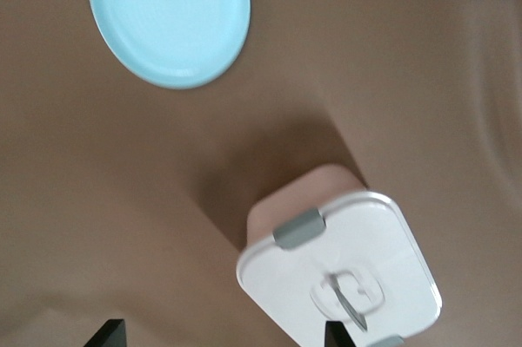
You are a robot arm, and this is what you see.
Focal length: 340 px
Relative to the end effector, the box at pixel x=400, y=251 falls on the right.
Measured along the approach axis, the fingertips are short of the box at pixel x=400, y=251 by 12 in.
